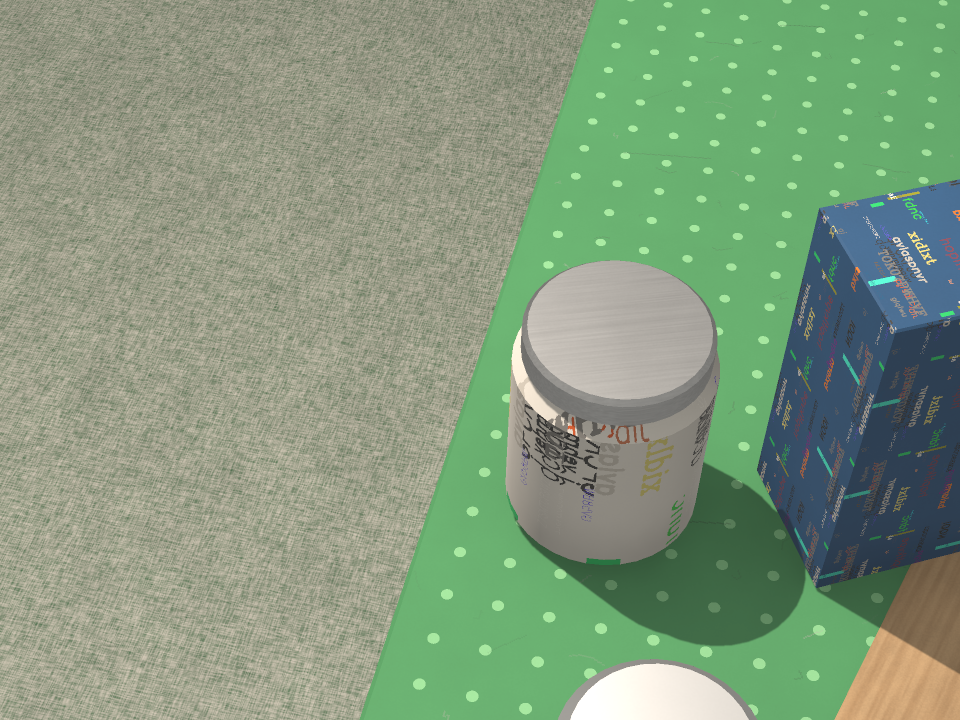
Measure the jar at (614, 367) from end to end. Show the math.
Real size ≈ 12.5 cm
Edge pixels: (605, 564), (620, 261)
Size in the image = √((620 − 605)² + (564 − 261)²) = 303 px
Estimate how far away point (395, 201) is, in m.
2.075
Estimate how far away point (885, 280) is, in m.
0.583
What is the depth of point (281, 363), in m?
1.902
